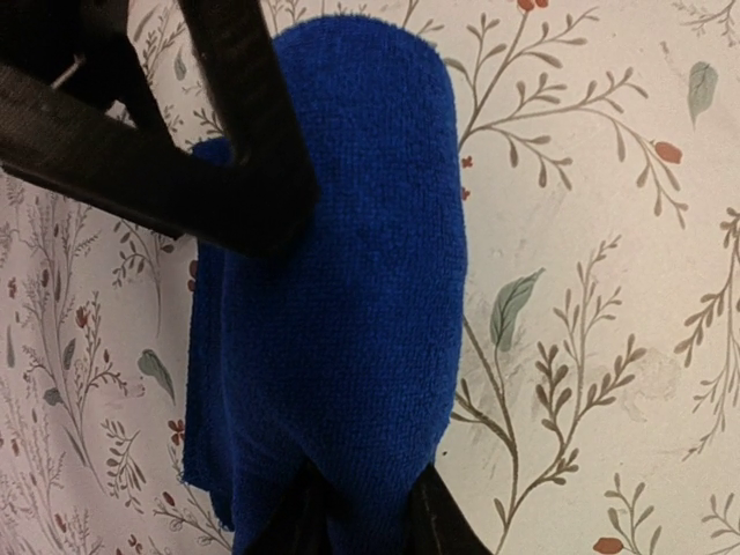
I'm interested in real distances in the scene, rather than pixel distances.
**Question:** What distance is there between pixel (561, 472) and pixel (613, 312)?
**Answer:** It comes to 5.2 centimeters.

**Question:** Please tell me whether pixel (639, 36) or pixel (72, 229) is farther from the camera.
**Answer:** Pixel (72, 229), I'd say.

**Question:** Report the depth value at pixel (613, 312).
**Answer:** Roughly 10.3 centimeters from the viewpoint.

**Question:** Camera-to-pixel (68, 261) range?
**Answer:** Looks like 17.9 centimeters.

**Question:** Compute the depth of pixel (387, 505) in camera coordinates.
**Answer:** Somewhere near 7.5 centimeters.

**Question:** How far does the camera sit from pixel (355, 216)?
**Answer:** Somewhere near 7.4 centimeters.

